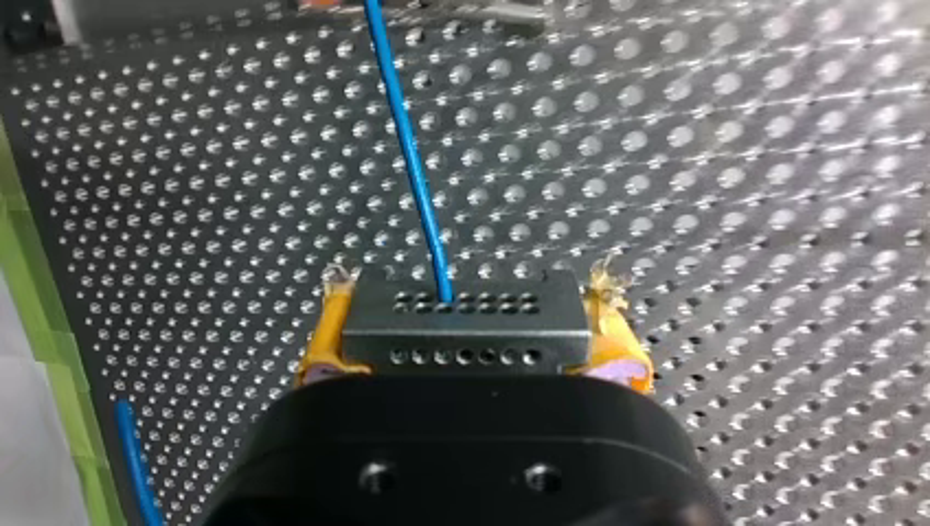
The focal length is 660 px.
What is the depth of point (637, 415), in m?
0.085
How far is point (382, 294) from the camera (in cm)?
12.0
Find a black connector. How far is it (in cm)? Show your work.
Position in the image: (461, 338)
Edge pixels: (345, 322), (586, 322)
Size in pixels = 586 - 345 = 241 px
Real size: about 4.1 cm
Depth = focal length * real size / size in pixels = 660 * 4.1 / 241 = 11.2 cm
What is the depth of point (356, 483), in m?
0.073
